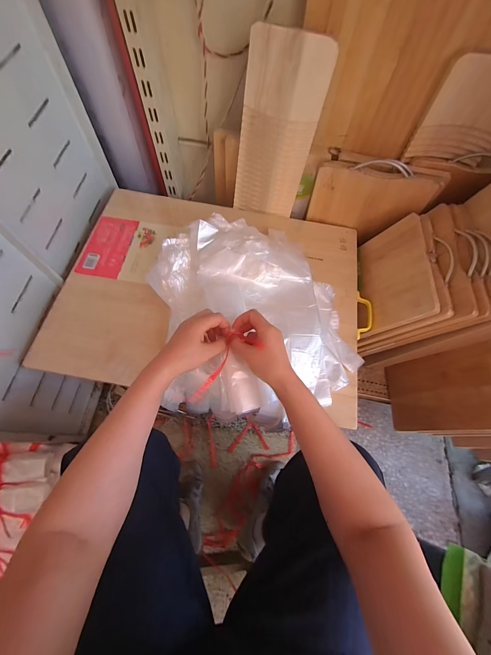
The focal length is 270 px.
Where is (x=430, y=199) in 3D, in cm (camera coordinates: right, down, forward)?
(41.7, -28.8, 60.3)

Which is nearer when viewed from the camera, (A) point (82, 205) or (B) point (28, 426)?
(B) point (28, 426)

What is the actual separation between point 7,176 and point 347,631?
2.825 ft

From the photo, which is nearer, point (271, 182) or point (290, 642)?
point (290, 642)

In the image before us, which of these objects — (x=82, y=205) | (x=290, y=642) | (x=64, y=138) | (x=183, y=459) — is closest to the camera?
(x=290, y=642)

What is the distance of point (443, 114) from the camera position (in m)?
0.53

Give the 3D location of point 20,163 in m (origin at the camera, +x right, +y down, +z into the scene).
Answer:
(-0.414, -0.302, 0.493)

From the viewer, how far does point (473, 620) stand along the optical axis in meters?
0.43

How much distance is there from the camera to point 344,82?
1.760ft

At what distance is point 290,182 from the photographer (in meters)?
0.66

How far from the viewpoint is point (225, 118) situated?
0.62m

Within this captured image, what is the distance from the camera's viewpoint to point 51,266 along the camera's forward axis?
60.7 centimetres

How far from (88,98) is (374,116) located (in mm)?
639

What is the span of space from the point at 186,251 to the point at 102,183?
40.6 centimetres

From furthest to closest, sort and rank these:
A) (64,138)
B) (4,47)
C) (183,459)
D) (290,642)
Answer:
(183,459), (64,138), (4,47), (290,642)

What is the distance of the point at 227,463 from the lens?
81.8 cm

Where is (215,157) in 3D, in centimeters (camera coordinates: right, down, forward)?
(-7.7, -43.6, 68.6)

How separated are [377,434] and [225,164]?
931mm

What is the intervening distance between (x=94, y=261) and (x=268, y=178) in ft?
1.52

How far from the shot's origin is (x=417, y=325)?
55.2 cm

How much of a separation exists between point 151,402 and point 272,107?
599 millimetres

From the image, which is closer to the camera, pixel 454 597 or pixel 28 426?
pixel 454 597

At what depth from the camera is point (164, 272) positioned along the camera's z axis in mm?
548
